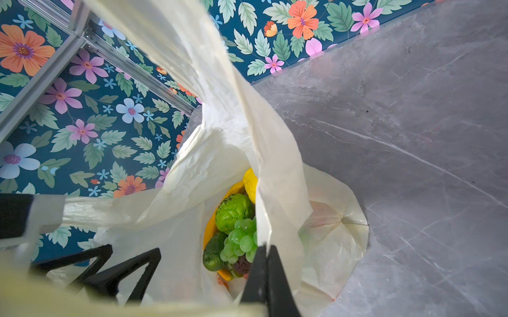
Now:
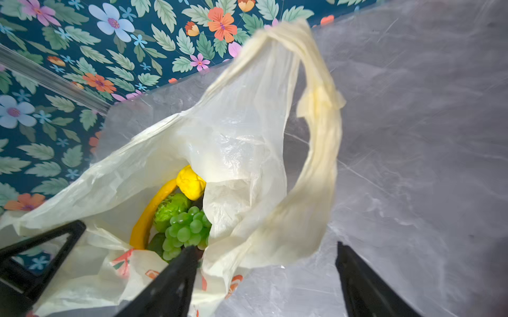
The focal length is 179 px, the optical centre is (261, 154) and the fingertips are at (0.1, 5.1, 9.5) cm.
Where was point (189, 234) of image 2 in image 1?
[252, 246]
